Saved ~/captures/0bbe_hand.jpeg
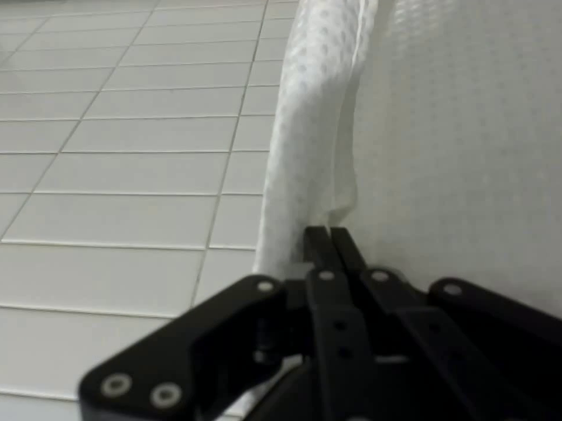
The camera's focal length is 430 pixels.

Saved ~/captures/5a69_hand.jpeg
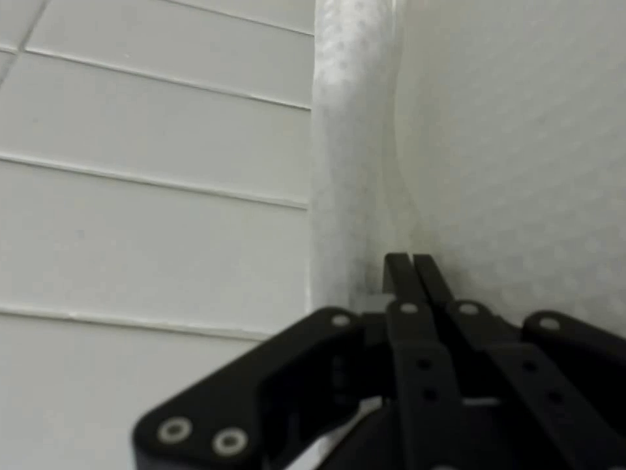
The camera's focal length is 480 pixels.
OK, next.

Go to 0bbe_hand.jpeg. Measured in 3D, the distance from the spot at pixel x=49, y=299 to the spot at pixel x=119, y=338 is 9 cm.
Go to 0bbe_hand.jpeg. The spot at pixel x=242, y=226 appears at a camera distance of 44 cm.
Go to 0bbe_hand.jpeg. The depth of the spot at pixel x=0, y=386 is 34 cm.
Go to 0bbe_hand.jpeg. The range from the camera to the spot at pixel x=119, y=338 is 37 cm.
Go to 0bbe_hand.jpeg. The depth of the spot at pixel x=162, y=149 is 55 cm.
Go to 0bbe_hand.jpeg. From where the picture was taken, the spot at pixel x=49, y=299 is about 40 cm away.
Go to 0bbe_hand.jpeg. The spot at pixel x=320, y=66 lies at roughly 17 cm from the camera.
